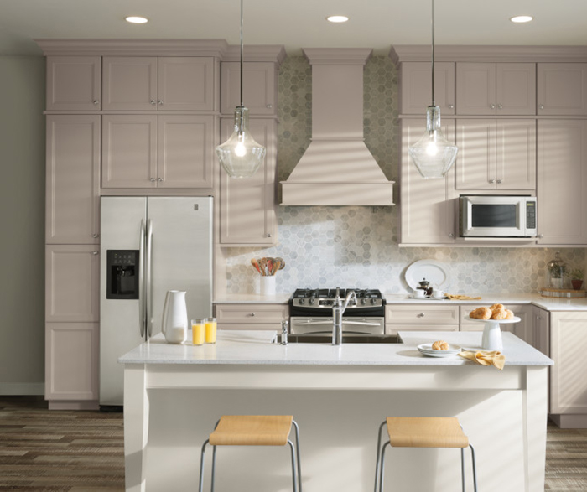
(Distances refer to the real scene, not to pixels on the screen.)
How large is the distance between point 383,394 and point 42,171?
12.2 feet

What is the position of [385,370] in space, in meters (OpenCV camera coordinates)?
(0.40, 0.55, 2.90)

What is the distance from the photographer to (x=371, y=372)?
9.50 feet

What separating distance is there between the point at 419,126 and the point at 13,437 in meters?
3.70

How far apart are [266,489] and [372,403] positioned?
66cm

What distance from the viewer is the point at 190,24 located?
183 inches

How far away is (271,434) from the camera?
2.65 metres

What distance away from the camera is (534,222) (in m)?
5.06

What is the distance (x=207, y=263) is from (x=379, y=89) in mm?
2075

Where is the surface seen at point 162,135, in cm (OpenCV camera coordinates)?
(-100, -84, 506)

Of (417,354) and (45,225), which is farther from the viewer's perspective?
(45,225)

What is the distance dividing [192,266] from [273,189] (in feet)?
2.91

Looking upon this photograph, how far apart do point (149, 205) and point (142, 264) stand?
0.44 m

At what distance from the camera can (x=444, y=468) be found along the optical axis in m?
3.11

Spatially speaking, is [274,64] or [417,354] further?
[274,64]

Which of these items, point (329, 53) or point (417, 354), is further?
point (329, 53)

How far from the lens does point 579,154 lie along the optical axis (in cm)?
514

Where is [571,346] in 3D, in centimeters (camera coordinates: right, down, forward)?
(196, 71, 467)

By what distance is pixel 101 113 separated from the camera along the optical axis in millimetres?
5047

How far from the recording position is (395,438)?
2623mm

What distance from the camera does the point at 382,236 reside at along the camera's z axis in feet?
18.3
